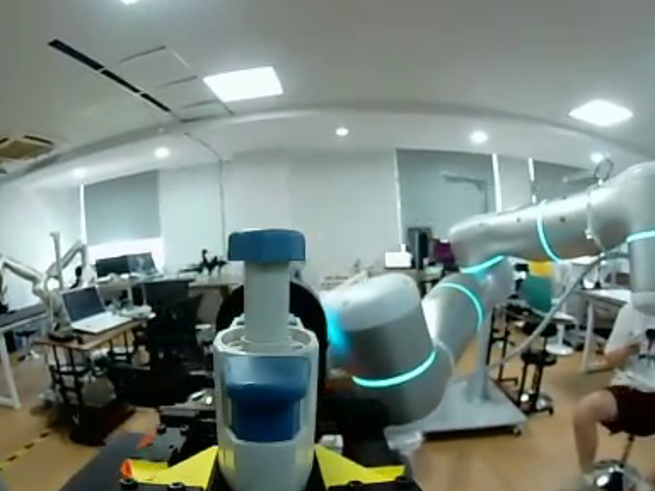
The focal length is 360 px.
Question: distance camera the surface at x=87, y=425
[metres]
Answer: ~1.861 metres

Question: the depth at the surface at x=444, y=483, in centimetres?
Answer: ~150.0 centimetres

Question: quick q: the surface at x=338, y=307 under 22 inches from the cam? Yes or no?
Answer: Yes

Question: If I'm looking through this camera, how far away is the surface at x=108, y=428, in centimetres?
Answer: ~190.0 centimetres

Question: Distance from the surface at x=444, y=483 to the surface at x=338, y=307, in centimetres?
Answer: ~170.7 centimetres

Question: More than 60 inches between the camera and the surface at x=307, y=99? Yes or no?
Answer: Yes

